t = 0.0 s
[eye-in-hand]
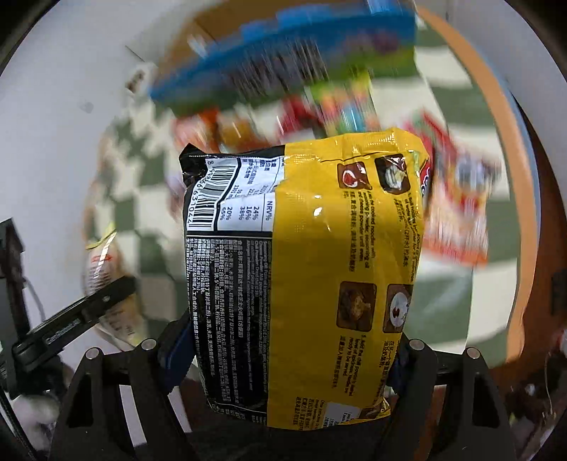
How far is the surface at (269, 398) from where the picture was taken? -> 3.0 inches
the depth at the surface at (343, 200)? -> 2.7 inches
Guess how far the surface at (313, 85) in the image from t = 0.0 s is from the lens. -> 7.7 inches
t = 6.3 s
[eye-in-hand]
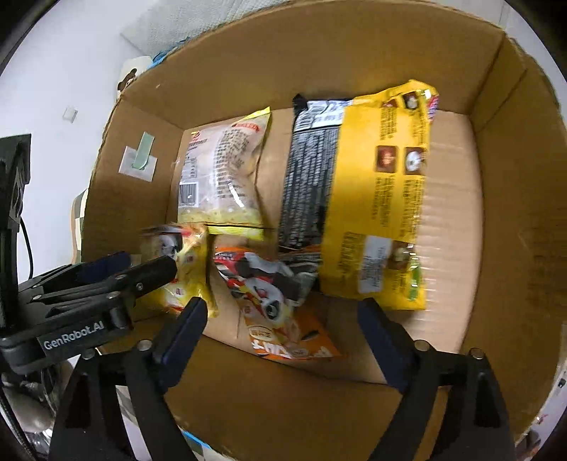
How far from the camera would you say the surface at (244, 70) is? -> 5.6 inches
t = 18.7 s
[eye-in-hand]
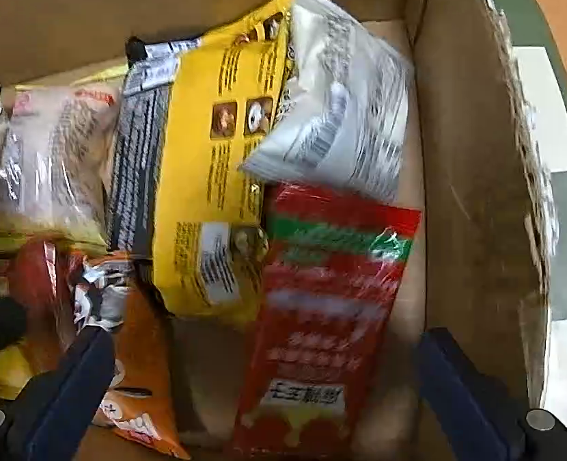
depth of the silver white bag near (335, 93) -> 6.7 inches
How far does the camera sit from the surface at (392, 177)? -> 7.3 inches
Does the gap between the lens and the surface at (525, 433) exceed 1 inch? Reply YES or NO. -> YES
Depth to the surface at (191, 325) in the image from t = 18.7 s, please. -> 9.0 inches
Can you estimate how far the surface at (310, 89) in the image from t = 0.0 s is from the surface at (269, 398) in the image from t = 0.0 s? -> 10.3 inches
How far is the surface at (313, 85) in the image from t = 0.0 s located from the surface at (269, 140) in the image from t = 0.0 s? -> 3.2 inches
